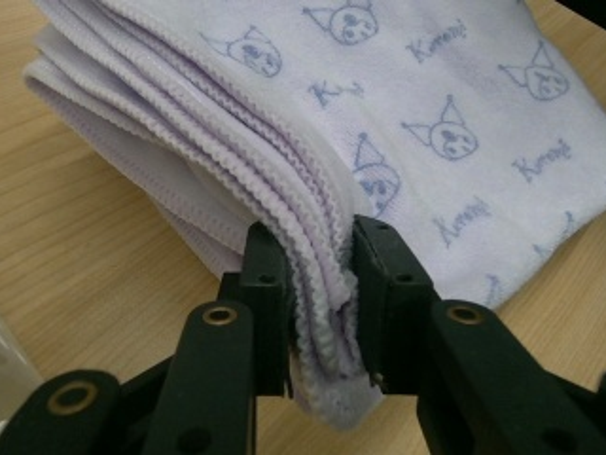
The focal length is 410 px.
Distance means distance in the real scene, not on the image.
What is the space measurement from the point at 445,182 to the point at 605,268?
4.29 inches

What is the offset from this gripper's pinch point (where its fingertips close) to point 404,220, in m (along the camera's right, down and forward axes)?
(0.029, -0.004, 0.022)

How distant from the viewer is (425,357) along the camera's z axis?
0.078 meters

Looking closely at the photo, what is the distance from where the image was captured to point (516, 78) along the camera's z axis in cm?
18.8

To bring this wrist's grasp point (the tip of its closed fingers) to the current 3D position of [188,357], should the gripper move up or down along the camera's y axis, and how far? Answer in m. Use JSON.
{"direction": "down", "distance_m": 0.017}

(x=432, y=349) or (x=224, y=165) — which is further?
(x=224, y=165)

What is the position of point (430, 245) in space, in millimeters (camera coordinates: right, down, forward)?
(43, 6, 141)

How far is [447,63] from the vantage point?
0.179m

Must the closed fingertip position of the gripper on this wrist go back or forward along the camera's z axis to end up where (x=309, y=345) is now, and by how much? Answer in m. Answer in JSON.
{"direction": "back", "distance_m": 0.022}

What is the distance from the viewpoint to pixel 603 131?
7.69 inches

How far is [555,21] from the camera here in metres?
0.331

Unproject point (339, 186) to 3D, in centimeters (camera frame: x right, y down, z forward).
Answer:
(0.9, -1.0, 10.1)

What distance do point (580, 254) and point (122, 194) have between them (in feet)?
0.717

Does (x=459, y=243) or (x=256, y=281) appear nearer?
(x=256, y=281)

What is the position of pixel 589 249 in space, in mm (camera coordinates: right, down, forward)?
(142, 11, 213)

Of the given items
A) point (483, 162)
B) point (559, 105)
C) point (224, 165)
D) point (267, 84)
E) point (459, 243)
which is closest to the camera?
point (224, 165)

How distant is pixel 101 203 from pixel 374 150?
113 millimetres

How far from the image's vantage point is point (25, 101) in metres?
0.186

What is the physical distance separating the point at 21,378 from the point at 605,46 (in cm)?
41.4

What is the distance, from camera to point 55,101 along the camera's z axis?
0.116 metres

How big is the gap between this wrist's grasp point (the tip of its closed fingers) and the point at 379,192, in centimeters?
2.9

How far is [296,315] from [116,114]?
65 mm

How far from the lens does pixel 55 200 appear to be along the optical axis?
164 millimetres

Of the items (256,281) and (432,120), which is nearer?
(256,281)

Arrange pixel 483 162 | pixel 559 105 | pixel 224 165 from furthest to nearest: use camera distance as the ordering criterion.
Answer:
pixel 559 105
pixel 483 162
pixel 224 165

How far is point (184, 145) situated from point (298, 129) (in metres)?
0.027

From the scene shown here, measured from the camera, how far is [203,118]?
0.304 feet
